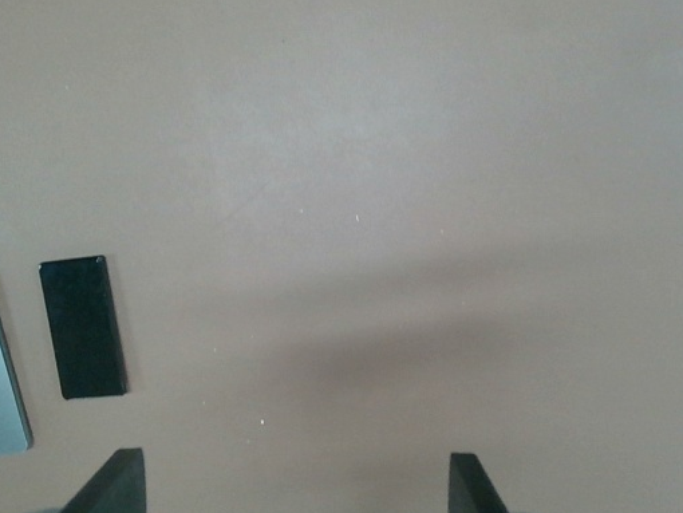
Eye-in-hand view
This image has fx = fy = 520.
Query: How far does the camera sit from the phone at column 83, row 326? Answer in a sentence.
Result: From where the picture was taken, the phone at column 83, row 326 is about 56.6 cm away.
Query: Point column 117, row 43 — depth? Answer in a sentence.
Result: Seen from the camera, point column 117, row 43 lies at a depth of 53.2 cm.
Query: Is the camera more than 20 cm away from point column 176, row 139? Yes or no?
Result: yes
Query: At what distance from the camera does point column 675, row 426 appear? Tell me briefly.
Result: Point column 675, row 426 is at a depth of 56.7 cm.
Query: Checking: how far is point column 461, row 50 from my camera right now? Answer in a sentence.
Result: From the lens, point column 461, row 50 is about 52.5 cm away.
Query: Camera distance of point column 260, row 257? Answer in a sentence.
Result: From the viewpoint of this photo, point column 260, row 257 is 55.5 cm away.
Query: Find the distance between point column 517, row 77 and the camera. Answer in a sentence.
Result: From where the picture was taken, point column 517, row 77 is about 52.6 cm away.
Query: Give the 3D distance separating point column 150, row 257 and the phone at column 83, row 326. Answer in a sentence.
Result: Measured in 3D, the distance from point column 150, row 257 to the phone at column 83, row 326 is 11.0 cm.
